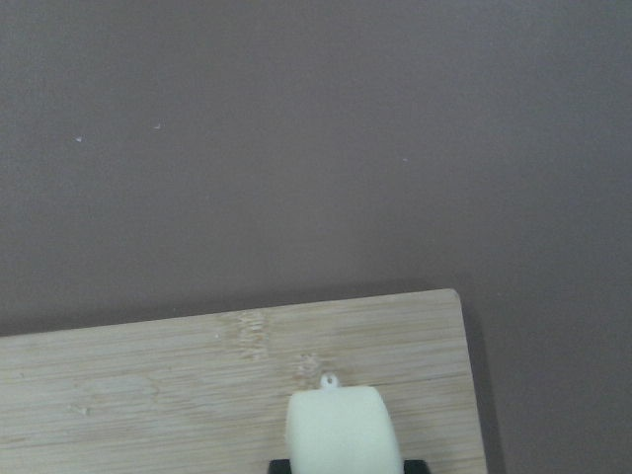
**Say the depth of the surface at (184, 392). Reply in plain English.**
The surface at (184, 392) sits about 0.176 metres away.

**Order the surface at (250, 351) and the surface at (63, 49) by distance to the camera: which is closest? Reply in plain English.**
Pretty sure it's the surface at (250, 351).

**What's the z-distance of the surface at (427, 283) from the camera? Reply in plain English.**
Its depth is about 0.203 metres.

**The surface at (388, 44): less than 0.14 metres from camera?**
no

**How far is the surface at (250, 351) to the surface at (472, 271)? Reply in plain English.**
About 0.103 metres apart.

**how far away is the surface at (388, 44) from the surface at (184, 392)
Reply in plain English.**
It comes to 0.180 metres.

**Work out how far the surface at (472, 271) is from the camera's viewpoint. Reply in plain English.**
Maybe 0.204 metres.

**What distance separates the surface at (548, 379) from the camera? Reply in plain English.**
Around 0.198 metres.

